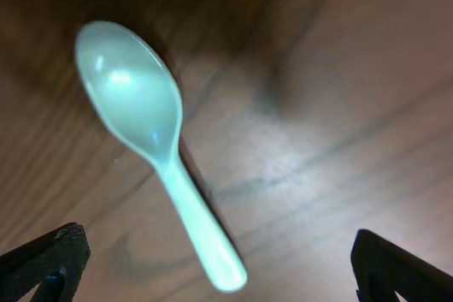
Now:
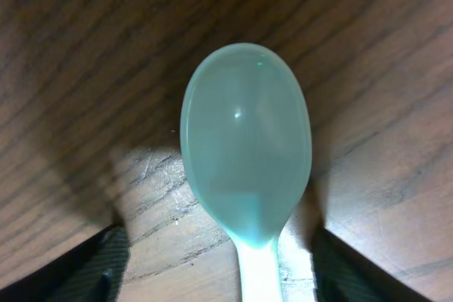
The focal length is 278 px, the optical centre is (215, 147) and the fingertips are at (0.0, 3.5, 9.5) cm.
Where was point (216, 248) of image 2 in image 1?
[152, 176]
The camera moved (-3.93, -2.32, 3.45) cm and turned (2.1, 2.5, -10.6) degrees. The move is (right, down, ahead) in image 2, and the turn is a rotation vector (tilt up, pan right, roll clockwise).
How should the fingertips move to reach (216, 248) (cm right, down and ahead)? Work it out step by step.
Same point in image 1: (152, 176)
Lens distortion: small
Without the rotation = (152, 176) rotated by (-2.1, -2.5, 10.6) degrees = (134, 173)
Parallax in x = 134 − 216 = -82 px
Pixels from centre = 134 − 215 = -81 px
Depth = (focal length × move right − pixels from centre × move ahead) ÷ parallax = (278 × (-3.93) − (-81) × 3.45) ÷ (-82) = (-1092.54 − (-279.45)) ÷ (-82) = -813.09 ÷ (-82) = 9.9 cm
Right of the camera = (x − centre x) × depth ÷ focal length = (216 − 215) × 9.9 ÷ 278 = 0.0 cm
Down from the camera = (y − centre y) × depth ÷ focal length = (248 − 147) × 9.9 ÷ 278 = 3.6 cm
Offset = (right, down, depth) − fingertips = (0.0, 3.6, 9.9) − (0.0, 3.5, 9.5) = (0.0, 0.1, 0.4) cm
Between the fingers? yes
